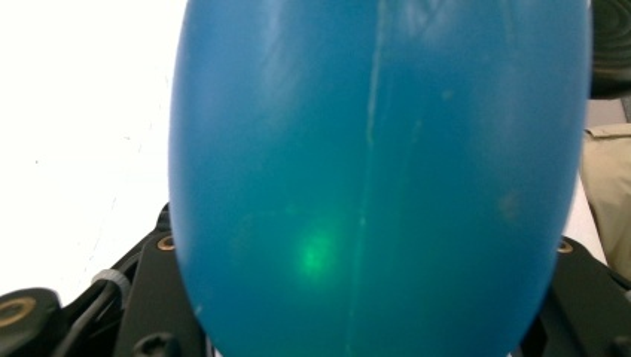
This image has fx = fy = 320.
So how far away from us is the spot at 575,272 in this picture (cm)? Digits only.
7.0

I need to know: is the spot at 148,225 over 10 centimeters from the camera? (Y/N)
Y

Let me check the distance from the spot at 609,305 to the spot at 575,272. Report lengths in cm. Digits only.
0.9

i need the depth for the spot at 328,259
Report lengths in cm. Digits only.
5.3

In the actual world, the spot at 101,214 is how far from the spot at 148,225 (cm)? Digits only.
3.2

